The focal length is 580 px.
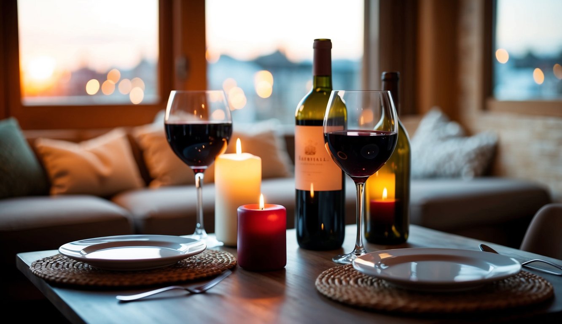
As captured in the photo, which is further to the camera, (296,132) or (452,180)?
(452,180)

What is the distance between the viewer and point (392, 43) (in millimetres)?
4133

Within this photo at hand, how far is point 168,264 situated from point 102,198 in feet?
6.75

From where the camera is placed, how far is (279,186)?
2859 millimetres

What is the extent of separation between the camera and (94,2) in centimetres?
332

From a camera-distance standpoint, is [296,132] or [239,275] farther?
[296,132]

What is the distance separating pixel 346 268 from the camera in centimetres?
88

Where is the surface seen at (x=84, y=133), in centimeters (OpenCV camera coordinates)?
(-103, -15, 305)

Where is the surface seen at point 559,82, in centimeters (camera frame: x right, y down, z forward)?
(157, -45, 327)

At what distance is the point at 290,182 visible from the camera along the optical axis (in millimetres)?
2994

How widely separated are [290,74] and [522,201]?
1.69 metres

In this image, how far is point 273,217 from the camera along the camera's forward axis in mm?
945

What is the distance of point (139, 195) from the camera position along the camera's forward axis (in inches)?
104

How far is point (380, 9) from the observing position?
4.08 m

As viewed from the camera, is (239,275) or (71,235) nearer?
(239,275)

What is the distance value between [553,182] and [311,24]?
72.3 inches

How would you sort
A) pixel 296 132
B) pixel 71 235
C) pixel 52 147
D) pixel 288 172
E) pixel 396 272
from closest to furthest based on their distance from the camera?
pixel 396 272 → pixel 296 132 → pixel 71 235 → pixel 52 147 → pixel 288 172

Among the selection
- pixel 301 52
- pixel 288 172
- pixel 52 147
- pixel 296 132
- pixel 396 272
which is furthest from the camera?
pixel 301 52

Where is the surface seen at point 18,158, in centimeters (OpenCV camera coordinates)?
(-117, -1, 259)

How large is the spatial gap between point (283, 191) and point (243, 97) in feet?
4.06

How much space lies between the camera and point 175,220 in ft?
7.67

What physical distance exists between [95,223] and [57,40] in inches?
59.1

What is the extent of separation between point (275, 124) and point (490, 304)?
3.18 m
